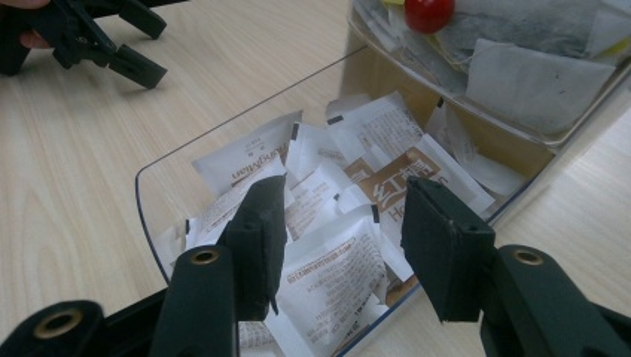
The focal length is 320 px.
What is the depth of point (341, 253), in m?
0.140
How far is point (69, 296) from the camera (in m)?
0.172
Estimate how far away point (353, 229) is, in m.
0.146
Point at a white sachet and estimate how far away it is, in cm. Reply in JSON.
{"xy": [231, 162], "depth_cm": 18.1}
